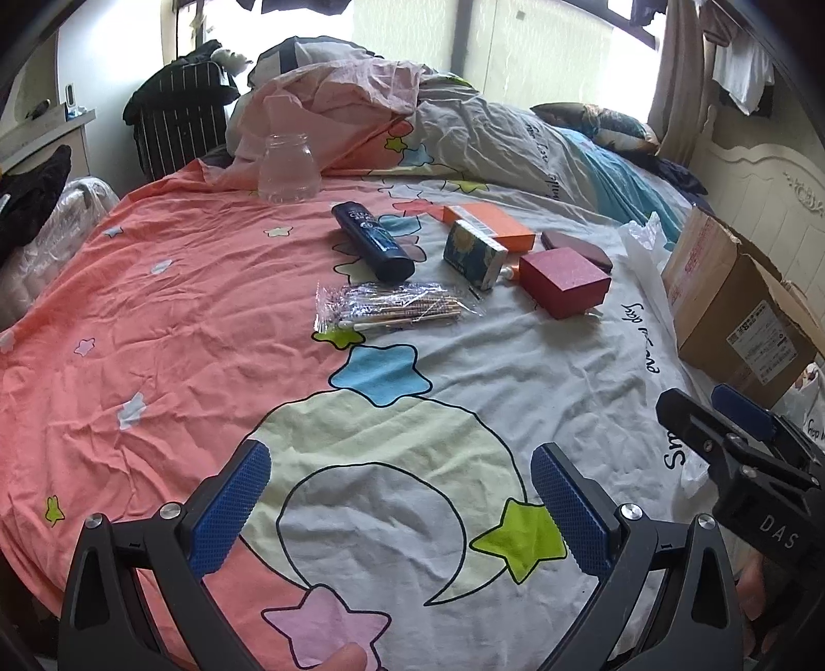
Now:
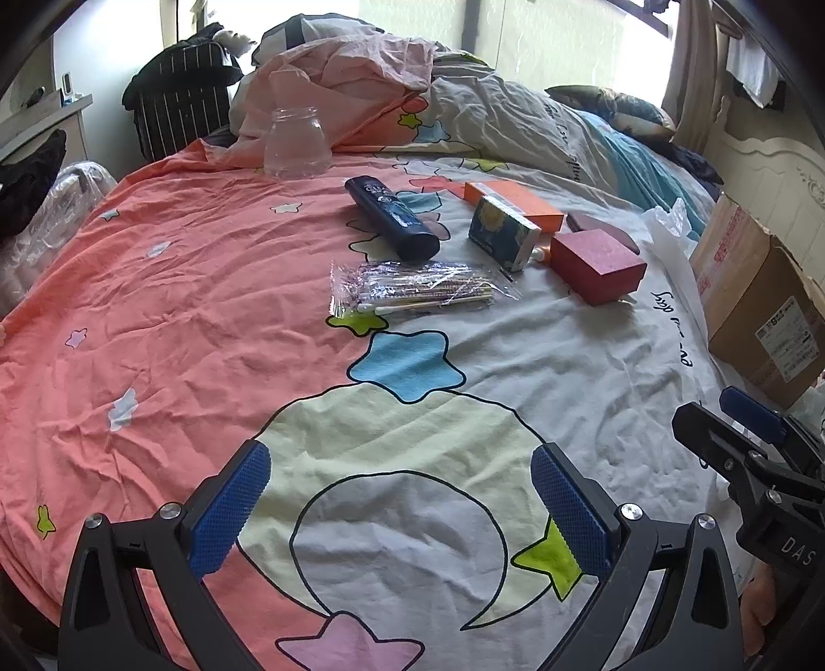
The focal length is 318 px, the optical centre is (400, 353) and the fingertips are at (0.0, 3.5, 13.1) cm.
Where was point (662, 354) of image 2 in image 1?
[626, 362]
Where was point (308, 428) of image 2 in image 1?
[294, 427]
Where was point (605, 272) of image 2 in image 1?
[566, 288]
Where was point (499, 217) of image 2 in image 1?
[469, 240]
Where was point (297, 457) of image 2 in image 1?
[284, 451]
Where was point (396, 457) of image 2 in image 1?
[368, 452]
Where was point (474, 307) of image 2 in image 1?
[443, 323]
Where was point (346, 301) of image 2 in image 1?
[329, 318]
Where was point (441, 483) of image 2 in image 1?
[406, 474]
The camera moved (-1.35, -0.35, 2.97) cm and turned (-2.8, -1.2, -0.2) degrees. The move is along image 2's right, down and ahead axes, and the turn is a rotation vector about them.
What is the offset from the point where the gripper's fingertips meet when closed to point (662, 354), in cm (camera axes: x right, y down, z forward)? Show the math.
Same point in image 1: (626, 362)
Lens distortion: too large to triangulate
Estimated depth ≈ 20.9 cm
Right of the camera ≈ 23.1 cm
Down from the camera ≈ 0.1 cm
From the fingertips = (right, down, depth) − fingertips = (23.1, 0.1, 20.9) − (0.0, 3.5, 13.1) = (23.1, -3.4, 7.8) cm
Between the fingers? no
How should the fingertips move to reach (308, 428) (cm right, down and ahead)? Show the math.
Same point in image 1: (294, 427)
Lens distortion: small
Without the rotation = (294, 427) rotated by (2.8, 1.2, 0.2) degrees = (302, 410)
Parallax in y = 410 − 428 = -18 px
Pixels from centre = 410 − 353 = 57 px
Depth = (focal length × move down − pixels from centre × move ahead) / parallax = (318 × (-0.35) − 57 × 2.97) / (-18) = (-111.3 − 169.29) / (-18) = -280.59 / (-18) = 15.6 cm
Right of the camera ≈ -4.7 cm
Down from the camera ≈ 3.9 cm
From the fingertips = (right, down, depth) − fingertips = (-4.7, 3.9, 15.6) − (0.0, 3.5, 13.1) = (-4.7, 0.4, 2.5) cm
Between the fingers? no
